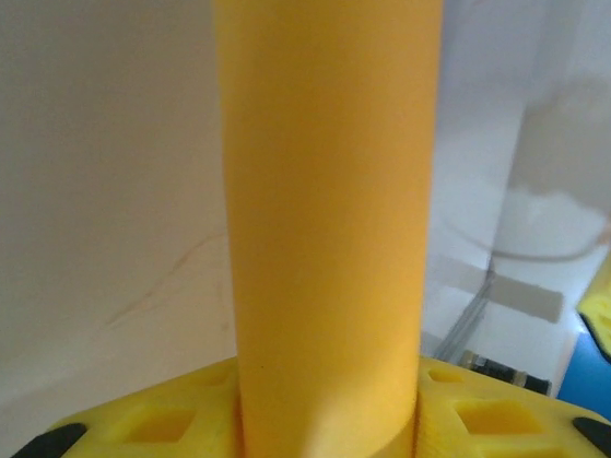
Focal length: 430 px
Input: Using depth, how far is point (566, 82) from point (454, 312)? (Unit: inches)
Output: 12.0
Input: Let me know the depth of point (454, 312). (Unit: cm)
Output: 46.5
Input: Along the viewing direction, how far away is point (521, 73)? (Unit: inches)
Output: 15.9
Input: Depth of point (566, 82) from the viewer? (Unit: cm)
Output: 49.1
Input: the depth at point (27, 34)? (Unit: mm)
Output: 77
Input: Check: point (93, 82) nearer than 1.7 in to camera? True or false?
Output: False.
